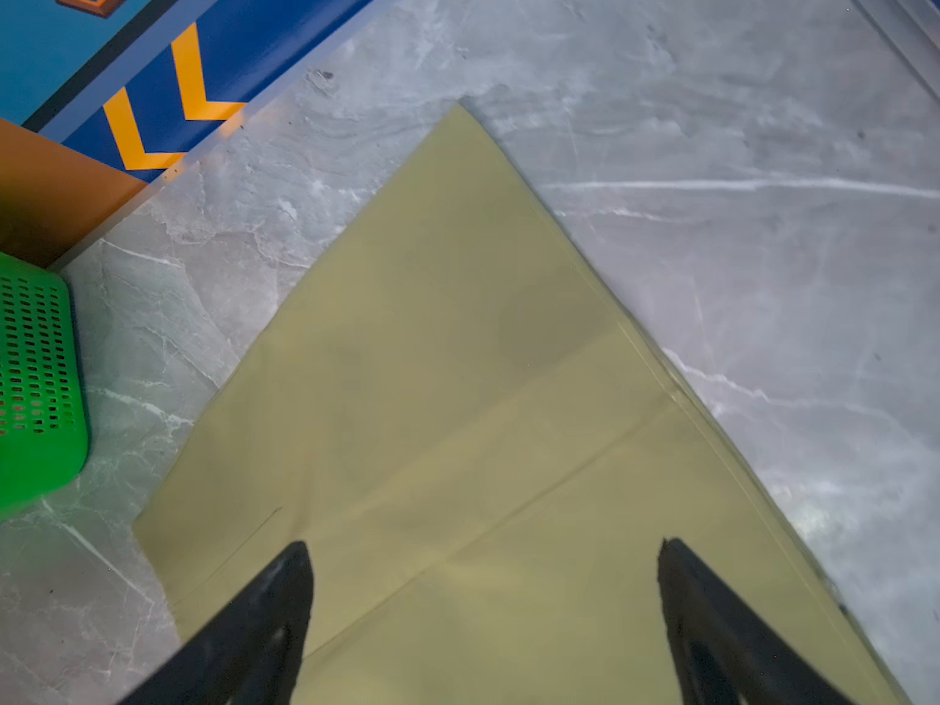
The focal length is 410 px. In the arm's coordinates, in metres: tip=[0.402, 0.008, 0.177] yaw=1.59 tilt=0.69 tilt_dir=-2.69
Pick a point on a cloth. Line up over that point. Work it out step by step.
Cloth: pixel (450, 386)
Spot straight below the gripper: (568, 456)
Gap right in the picture ≈ -0.076 m
Gap up in the picture ≈ 0.039 m
Picture right, in the arm's axes = (cos(yaw), sin(yaw)) = (cos(1.59), sin(1.59)) = (-0.019, 1.000)
Picture up, in the arm's axes = (-sin(yaw), cos(yaw)) = (-1.000, -0.019)
Move = gap right · picture right + gap up · picture up = -0.076 · (-0.019, 1.000) + 0.039 · (-1.000, -0.019) = (-0.038, -0.077) m
Goal = tip + move = (0.402, 0.008) + (-0.038, -0.077) = (0.364, -0.069) m
Length of the move = √((-0.038)² + (-0.077)²) = 0.086 m
Lined up to begin with (within 0.02 m)? 0.086 ≥ 0.02, so no
